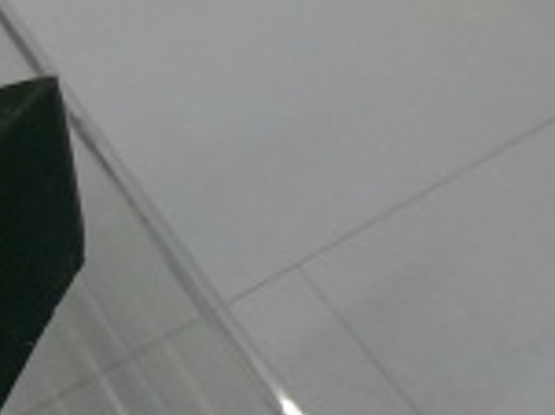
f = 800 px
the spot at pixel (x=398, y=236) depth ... 215mm.
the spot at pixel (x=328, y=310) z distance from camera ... 200mm.
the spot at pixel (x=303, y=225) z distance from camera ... 215mm.
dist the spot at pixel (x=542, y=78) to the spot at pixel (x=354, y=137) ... 73mm.
